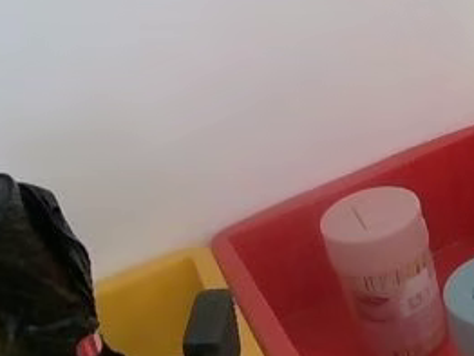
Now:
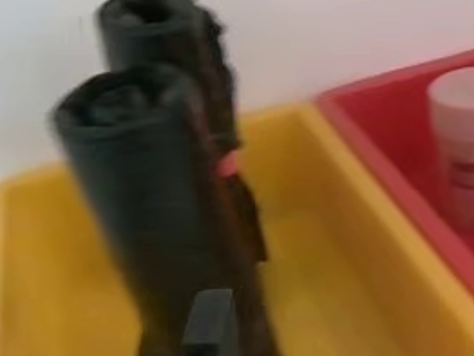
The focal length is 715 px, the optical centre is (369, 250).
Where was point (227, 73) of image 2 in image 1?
[74, 248]
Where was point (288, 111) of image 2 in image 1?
[183, 257]
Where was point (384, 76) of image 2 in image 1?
[282, 206]
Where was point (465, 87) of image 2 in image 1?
[358, 216]
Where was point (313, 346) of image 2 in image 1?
out of view
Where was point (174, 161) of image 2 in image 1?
out of view
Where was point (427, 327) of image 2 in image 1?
out of view
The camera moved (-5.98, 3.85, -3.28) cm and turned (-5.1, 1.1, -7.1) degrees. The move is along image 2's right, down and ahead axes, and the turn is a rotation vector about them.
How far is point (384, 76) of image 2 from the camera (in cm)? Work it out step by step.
Same point in image 1: (282, 206)
Lens distortion: small
Corrected for the turn = (282, 206) rotated by (5.1, -1.1, 7.1) degrees = (277, 130)
Shift in x = 277 - 384 = -107 px
Pixels from centre = 277 - 369 = -92 px
Depth = (focal length × move right - pixels from centre × move ahead) / shift = (715 × (-5.98) - (-92) × (-3.28)) / (-107) = (-4275.7 - 301.76) / (-107) = -4577.46 / (-107) = 42.8 cm
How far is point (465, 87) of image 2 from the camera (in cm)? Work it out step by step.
Same point in image 1: (358, 216)
Lens distortion: small
Corrected for the turn = (358, 216) rotated by (5.1, -1.1, 7.1) degrees = (352, 150)
Shift in x = 352 - 465 = -113 px
Pixels from centre = 352 - 369 = -17 px
Depth = (focal length × move right - pixels from centre × move ahead) / shift = (715 × (-5.98) - (-17) × (-3.28)) / (-113) = (-4275.7 - 55.76) / (-113) = -4331.46 / (-113) = 38.3 cm
